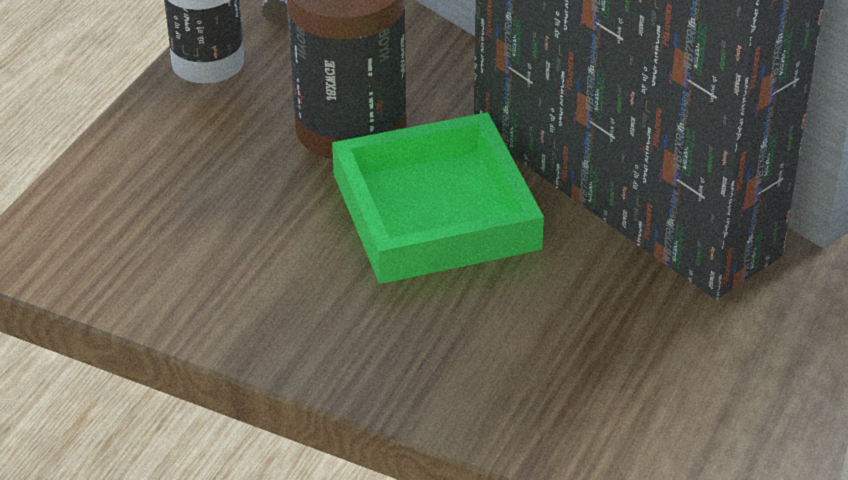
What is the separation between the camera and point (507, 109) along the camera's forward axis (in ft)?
3.361

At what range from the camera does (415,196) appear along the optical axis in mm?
1013

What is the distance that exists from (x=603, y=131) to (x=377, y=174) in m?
0.134

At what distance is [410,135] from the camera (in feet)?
3.350

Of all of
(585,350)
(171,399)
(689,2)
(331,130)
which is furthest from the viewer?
(171,399)

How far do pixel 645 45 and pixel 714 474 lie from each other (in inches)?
8.16

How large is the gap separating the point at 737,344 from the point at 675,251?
6.1cm

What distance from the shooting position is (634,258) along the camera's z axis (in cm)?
98.0

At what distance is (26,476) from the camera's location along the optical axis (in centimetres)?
208.5

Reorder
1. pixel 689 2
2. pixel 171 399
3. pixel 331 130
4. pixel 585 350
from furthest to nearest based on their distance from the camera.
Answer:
pixel 171 399, pixel 331 130, pixel 585 350, pixel 689 2

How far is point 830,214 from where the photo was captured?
3.177 ft

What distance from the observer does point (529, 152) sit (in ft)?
3.368

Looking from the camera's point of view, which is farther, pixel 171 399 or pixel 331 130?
pixel 171 399

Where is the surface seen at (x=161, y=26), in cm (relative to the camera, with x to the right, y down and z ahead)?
(-37.9, -30.8, 272.0)

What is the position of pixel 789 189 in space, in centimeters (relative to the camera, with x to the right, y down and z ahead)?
(18.4, -2.5, 94.6)

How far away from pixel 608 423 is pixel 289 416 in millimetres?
154

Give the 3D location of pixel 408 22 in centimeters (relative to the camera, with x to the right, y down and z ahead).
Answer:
(-0.9, -13.1, 113.8)

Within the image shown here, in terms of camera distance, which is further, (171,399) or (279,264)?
(171,399)

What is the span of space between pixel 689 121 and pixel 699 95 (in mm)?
19

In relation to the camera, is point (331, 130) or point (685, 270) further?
point (331, 130)

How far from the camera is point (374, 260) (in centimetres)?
96.8

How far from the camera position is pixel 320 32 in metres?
0.986

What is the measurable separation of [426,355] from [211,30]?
0.843ft
